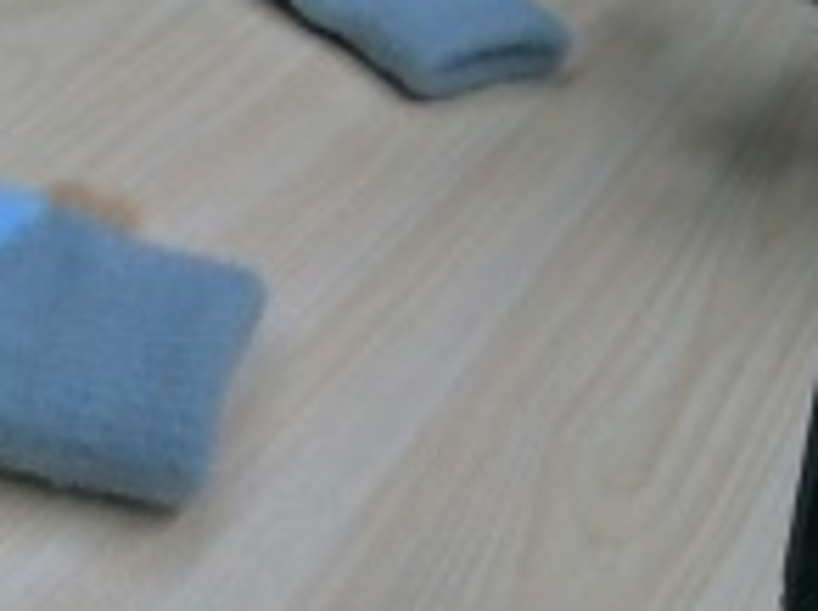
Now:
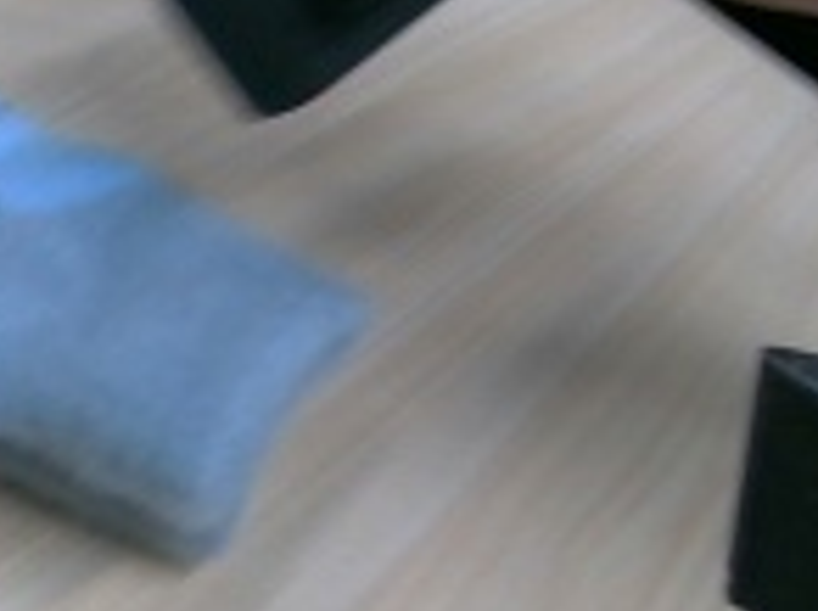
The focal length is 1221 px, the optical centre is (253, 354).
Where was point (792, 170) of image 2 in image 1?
[763, 24]
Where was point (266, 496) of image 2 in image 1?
[247, 441]
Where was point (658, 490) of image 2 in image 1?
[648, 364]
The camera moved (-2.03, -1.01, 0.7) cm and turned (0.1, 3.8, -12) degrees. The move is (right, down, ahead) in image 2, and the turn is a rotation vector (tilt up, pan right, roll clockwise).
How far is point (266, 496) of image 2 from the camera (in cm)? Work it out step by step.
Match in image 1: (247, 441)
Lens distortion: small
Corrected for the turn = (247, 441) rotated by (-0.1, -3.8, 12) degrees = (148, 432)
Parallax in x = 148 - 266 = -118 px
Pixels from centre = 148 - 253 = -105 px
Depth = (focal length * move right - pixels from centre * move ahead) / parallax = (1221 * (-2.03) - (-105) * 0.7) / (-118) = (-2478.63 - (-73.5)) / (-118) = -2405.13 / (-118) = 20.4 cm
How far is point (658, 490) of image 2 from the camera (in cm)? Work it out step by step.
Match in image 1: (648, 364)
Lens distortion: small
Corrected for the turn = (648, 364) rotated by (-0.1, -3.8, 12) degrees = (550, 438)
Parallax in x = 550 - 658 = -108 px
Pixels from centre = 550 - 253 = 297 px
Depth = (focal length * move right - pixels from centre * move ahead) / parallax = (1221 * (-2.03) - 297 * 0.7) / (-108) = (-2478.63 - 207.9) / (-108) = -2686.53 / (-108) = 24.9 cm
